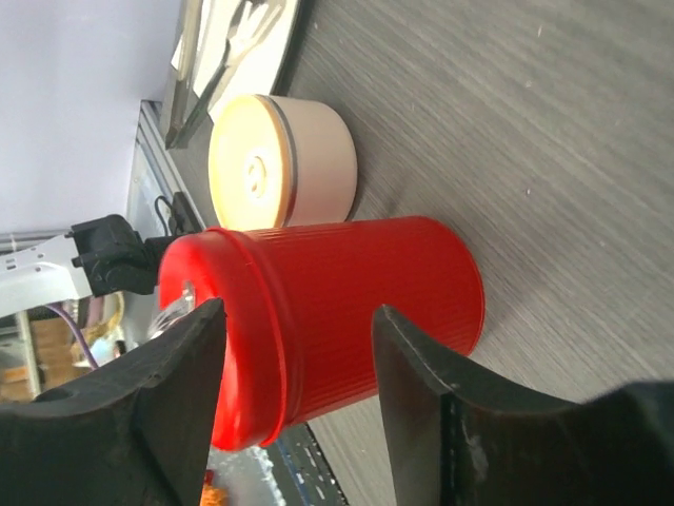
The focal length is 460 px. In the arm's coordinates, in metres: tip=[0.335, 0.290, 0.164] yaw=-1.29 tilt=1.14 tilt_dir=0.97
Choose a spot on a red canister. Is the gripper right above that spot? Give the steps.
Red canister: pixel (303, 279)
Spot straight below the gripper: (534, 275)
Error right in the picture ≈ -0.044 m
Error up in the picture ≈ 0.003 m
Picture right, in the arm's axes = (cos(yaw), sin(yaw)) = (cos(-1.29), sin(-1.29)) = (0.277, -0.961)
Picture up, in the arm's axes = (-sin(yaw), cos(yaw)) = (0.961, 0.277)
Move = error right * picture right + error up * picture up = -0.044 * (0.277, -0.961) + 0.003 * (0.961, 0.277) = (-0.009, 0.043) m
Target = tip + move = (0.335, 0.290) + (-0.009, 0.043) = (0.326, 0.333) m
Length of the move = sqrt((-0.009)^2 + 0.043^2) = 0.044 m
Lined up (within 0.02 m)? 0.044 >= 0.02, so no
